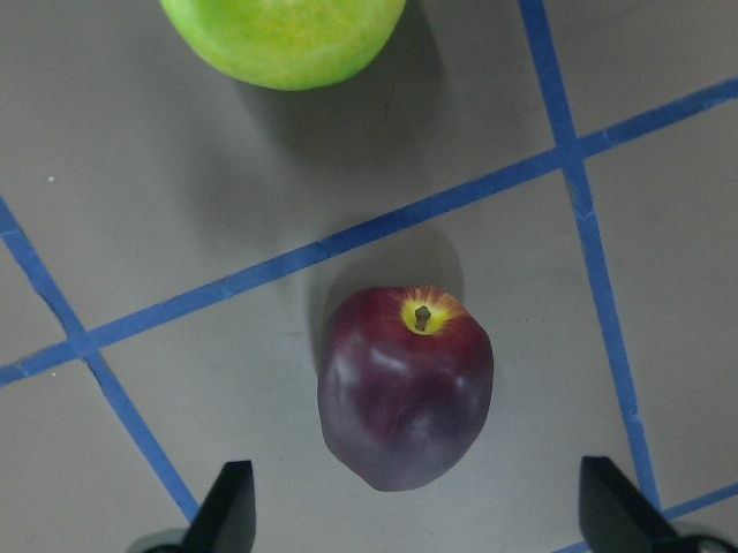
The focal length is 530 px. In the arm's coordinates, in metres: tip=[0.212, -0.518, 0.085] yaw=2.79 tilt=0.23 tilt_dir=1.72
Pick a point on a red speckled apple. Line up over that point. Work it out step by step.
Red speckled apple: pixel (406, 363)
Going straight down, the gripper lands at: (390, 388)
Gap right in the picture: about 0.007 m
Gap up in the picture: about 0.009 m
Picture right, in the arm's axes = (cos(yaw), sin(yaw)) = (cos(2.79), sin(2.79)) = (-0.939, 0.344)
Picture up, in the arm's axes = (-sin(yaw), cos(yaw)) = (-0.344, -0.939)
Move = gap right * picture right + gap up * picture up = 0.007 * (-0.939, 0.344) + 0.009 * (-0.344, -0.939) = (-0.010, -0.006) m
New position = tip + move = (0.212, -0.518) + (-0.010, -0.006) = (0.202, -0.524) m
Length of the move = sqrt((-0.010)^2 + (-0.006)^2) = 0.012 m
Lined up before moving (within 0.02 m)? 0.012 < 0.02, so yes
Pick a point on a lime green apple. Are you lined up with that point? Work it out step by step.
Lime green apple: pixel (283, 45)
Going straight down, the gripper lands at: (390, 388)
Gap right in the picture: about -0.031 m
Gap up in the picture: about 0.123 m
Picture right, in the arm's axes = (cos(yaw), sin(yaw)) = (cos(2.79), sin(2.79)) = (-0.939, 0.344)
Picture up, in the arm's axes = (-sin(yaw), cos(yaw)) = (-0.344, -0.939)
Move = gap right * picture right + gap up * picture up = -0.031 * (-0.939, 0.344) + 0.123 * (-0.344, -0.939) = (-0.013, -0.126) m
New position = tip + move = (0.212, -0.518) + (-0.013, -0.126) = (0.199, -0.644) m
Length of the move = sqrt((-0.013)^2 + (-0.126)^2) = 0.127 m
Lined up (within 0.02 m)? 0.127 >= 0.02, so no
